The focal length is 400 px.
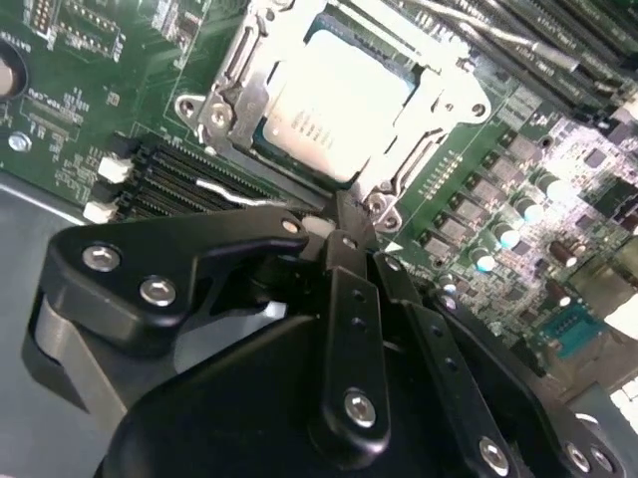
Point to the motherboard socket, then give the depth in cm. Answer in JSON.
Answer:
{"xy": [224, 100], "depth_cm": 14.3}

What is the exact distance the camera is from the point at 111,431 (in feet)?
0.204

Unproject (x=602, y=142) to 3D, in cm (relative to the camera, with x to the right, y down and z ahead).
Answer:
(11.4, -3.8, 15.6)

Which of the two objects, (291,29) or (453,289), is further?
(453,289)

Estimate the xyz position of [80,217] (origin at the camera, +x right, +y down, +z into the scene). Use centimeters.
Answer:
(-10.2, -0.8, 16.8)

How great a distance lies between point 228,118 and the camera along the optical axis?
145mm

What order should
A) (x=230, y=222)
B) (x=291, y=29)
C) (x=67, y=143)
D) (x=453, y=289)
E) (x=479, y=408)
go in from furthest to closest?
1. (x=453, y=289)
2. (x=67, y=143)
3. (x=291, y=29)
4. (x=230, y=222)
5. (x=479, y=408)

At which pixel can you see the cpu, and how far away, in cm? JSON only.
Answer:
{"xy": [334, 105], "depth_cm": 14.1}

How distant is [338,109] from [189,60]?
0.057m

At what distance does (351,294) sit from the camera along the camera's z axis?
93 millimetres

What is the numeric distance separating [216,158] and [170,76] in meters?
0.034

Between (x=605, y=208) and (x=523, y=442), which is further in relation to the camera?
(x=605, y=208)

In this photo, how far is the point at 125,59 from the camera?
0.465 ft

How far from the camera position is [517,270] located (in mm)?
186

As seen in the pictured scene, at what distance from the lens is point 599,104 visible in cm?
14.1

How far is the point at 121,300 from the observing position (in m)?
0.065

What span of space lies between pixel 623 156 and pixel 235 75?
0.514 feet

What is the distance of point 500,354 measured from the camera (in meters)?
0.103

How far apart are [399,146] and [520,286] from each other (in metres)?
0.098
